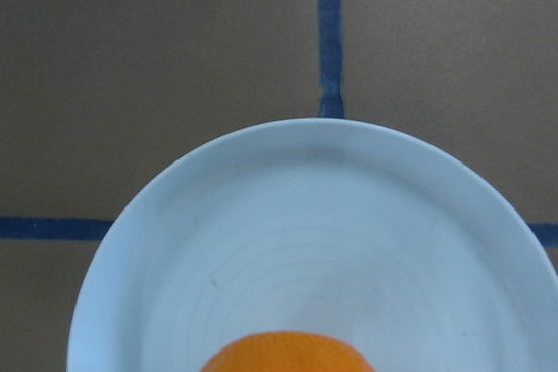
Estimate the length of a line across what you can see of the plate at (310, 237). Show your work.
Physical span ≈ 18.0 cm
Opposite edges: (89, 269), (553, 269)
Span in the image = 553 - 89 = 464 px
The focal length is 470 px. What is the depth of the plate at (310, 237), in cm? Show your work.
Distance from the camera = focal length × physical span / span in the image = 470 × 18.0 / 464 = 18.2 cm
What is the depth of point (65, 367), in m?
0.203
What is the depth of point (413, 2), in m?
0.207
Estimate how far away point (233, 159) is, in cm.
18.9
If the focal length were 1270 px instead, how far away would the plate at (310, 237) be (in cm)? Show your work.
Distance from the camera = focal length × physical span / span in the image = 1270 × 18.0 / 464 = 49.3 cm
